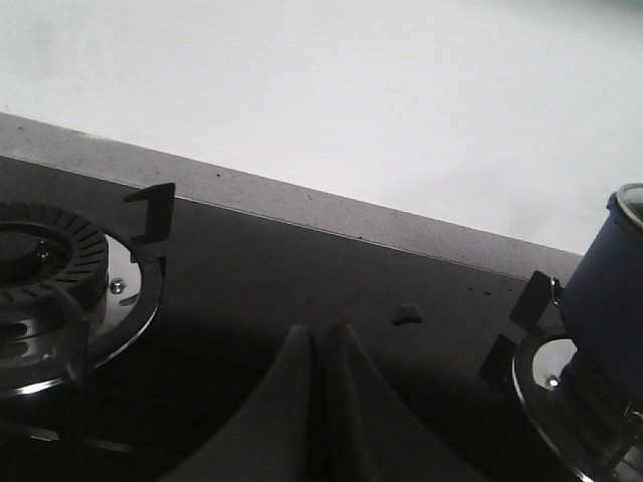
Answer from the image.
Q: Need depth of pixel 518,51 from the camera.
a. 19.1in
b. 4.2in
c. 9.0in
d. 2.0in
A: a
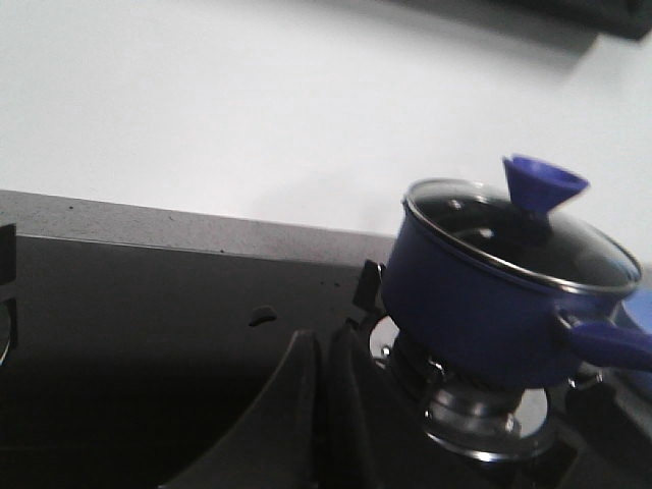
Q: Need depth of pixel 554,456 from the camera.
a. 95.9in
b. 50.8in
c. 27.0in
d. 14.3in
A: d
